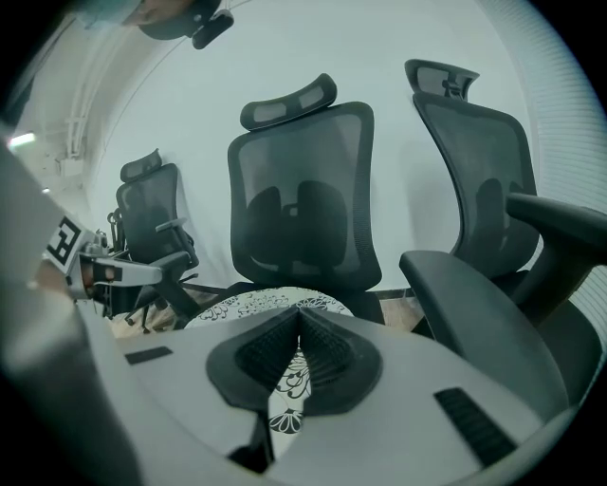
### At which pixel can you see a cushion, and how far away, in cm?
248,304, 34.5 centimetres

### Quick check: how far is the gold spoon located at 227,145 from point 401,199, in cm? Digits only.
No gold spoon in view.

